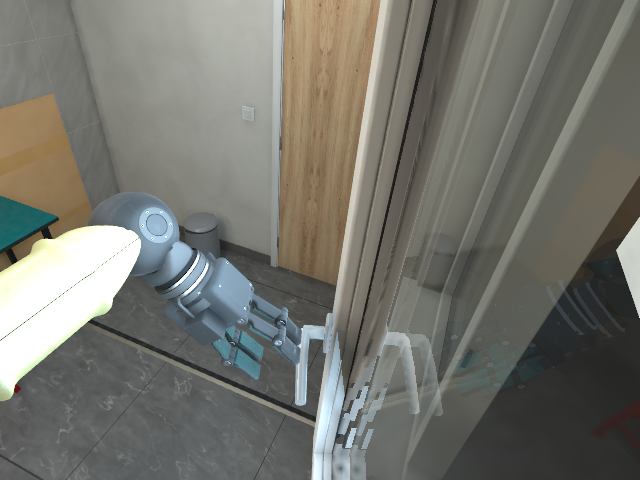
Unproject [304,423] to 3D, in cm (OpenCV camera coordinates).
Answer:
(-8.5, 100.4, 215.6)

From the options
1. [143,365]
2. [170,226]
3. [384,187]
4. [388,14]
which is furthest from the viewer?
[143,365]

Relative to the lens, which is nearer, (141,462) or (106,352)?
(141,462)

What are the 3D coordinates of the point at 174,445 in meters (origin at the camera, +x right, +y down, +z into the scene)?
(-0.742, 1.047, 2.009)

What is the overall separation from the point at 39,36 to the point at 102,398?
7.167ft

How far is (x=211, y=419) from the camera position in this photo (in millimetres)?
2130

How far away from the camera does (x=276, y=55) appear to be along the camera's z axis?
2181mm

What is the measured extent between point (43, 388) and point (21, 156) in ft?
4.71

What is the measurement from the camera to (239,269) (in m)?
3.08

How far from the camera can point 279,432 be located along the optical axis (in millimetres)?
2106

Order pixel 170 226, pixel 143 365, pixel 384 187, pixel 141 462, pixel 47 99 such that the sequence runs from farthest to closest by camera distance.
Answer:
1. pixel 47 99
2. pixel 143 365
3. pixel 141 462
4. pixel 384 187
5. pixel 170 226

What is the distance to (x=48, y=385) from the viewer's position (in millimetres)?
2203

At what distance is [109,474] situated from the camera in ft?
6.17

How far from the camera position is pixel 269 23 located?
211.3 centimetres

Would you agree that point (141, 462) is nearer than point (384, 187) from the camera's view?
No

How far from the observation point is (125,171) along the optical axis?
3196 mm

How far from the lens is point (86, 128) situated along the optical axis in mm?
2887

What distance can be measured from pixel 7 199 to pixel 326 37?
2033mm

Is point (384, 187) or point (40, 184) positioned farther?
point (40, 184)

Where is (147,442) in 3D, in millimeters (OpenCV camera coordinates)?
(-879, 1032, 2009)

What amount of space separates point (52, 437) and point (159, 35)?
231.1cm

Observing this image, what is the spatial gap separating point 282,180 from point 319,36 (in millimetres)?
927

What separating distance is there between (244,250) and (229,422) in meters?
1.38
